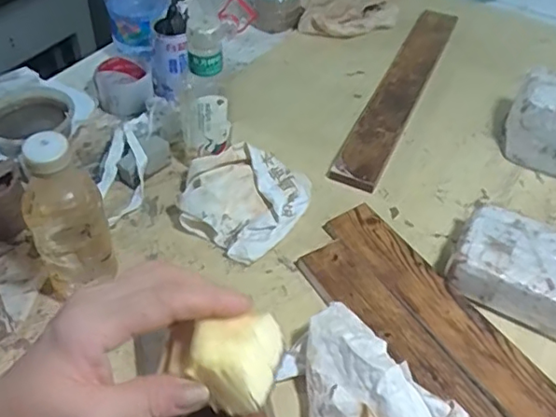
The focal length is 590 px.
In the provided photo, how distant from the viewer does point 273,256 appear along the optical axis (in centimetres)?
68.1

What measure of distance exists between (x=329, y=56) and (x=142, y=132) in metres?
0.344

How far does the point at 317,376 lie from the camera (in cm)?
55.0

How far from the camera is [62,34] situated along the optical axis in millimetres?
1744

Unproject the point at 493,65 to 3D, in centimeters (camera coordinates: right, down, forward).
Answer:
(33.9, -22.5, 94.8)

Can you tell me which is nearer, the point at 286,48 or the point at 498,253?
the point at 498,253

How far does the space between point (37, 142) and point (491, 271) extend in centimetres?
45.9

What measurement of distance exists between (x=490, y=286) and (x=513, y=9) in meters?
0.672

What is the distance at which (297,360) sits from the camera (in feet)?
1.927

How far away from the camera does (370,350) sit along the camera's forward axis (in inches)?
21.31

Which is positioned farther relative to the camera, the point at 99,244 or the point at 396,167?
the point at 396,167

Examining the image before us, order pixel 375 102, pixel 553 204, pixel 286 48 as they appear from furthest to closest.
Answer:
pixel 286 48 > pixel 375 102 > pixel 553 204

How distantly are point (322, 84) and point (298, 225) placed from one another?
0.294 meters

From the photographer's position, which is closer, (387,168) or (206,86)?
(206,86)

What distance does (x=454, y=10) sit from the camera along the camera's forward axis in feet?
3.464

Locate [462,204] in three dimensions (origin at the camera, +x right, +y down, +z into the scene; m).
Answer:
(0.233, -0.005, 0.763)

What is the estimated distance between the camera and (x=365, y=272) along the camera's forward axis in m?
0.657

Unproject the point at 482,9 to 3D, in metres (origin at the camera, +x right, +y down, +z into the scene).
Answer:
(0.363, -0.353, 1.068)

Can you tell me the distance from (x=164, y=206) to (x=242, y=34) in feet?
1.331

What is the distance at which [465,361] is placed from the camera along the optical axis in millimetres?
598

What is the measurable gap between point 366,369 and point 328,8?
26.74 inches

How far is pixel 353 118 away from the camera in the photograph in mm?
877

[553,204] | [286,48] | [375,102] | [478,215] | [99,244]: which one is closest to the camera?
[99,244]
